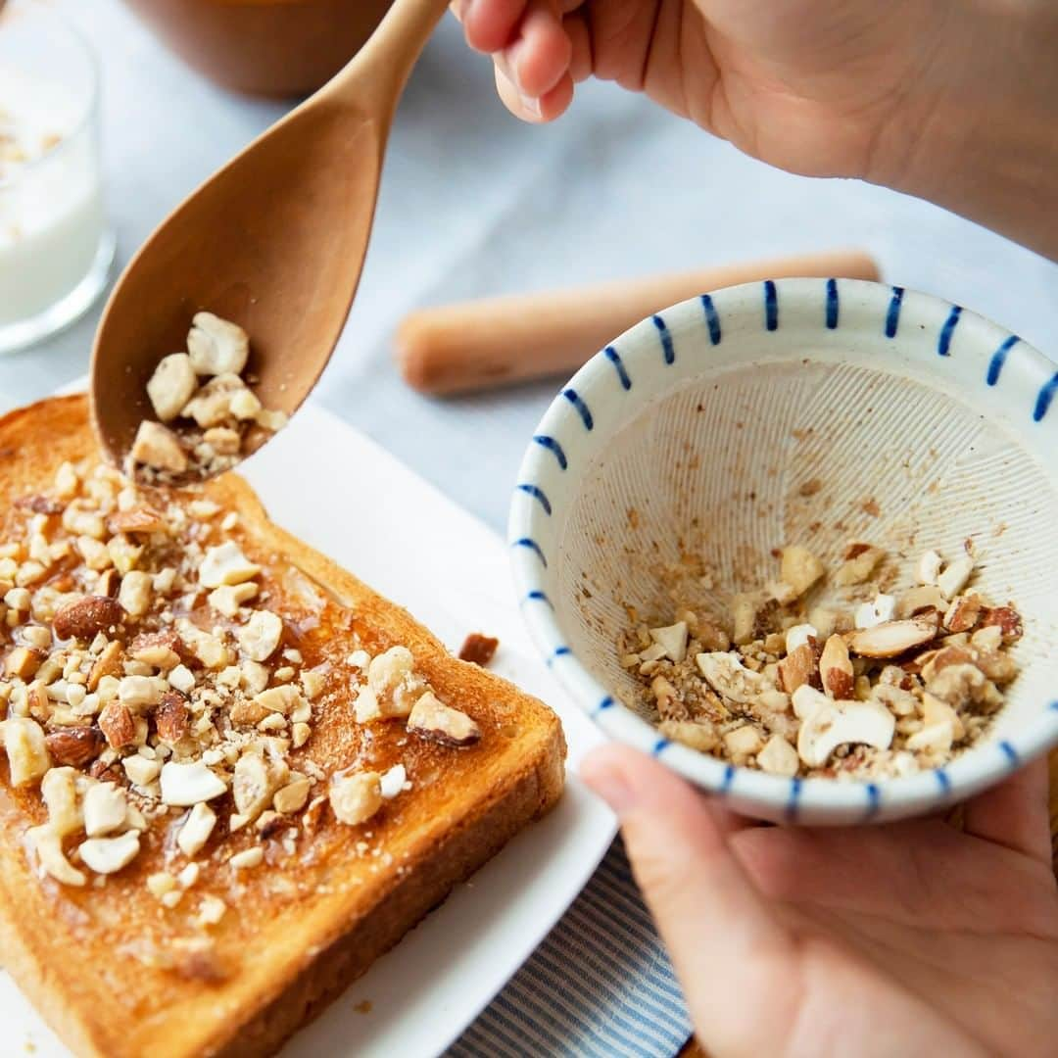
Identify the one closer to the camera: the chopped nut at pixel (x=843, y=729) or the wooden pestle.
the chopped nut
What's the minimum gripper opening that fits around the wooden pestle in cm?
2.1 centimetres
Check the length of the wooden pestle. (Unit: cm)
13.6 centimetres
Next, the distance between the chopped nut at pixel (x=843, y=729) and the wooden pestle at pixel (x=570, y=321). (Unit: cm)
20.1 centimetres
